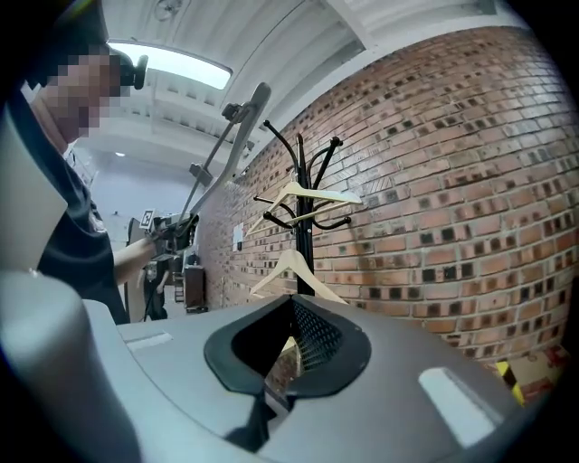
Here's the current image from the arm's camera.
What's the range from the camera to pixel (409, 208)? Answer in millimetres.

414 mm

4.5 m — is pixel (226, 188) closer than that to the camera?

Yes

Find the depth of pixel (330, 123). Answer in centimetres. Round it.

73 cm

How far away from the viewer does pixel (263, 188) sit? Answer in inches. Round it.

48 in

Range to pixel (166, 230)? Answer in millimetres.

307 mm

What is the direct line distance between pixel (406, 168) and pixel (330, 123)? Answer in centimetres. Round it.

57 cm

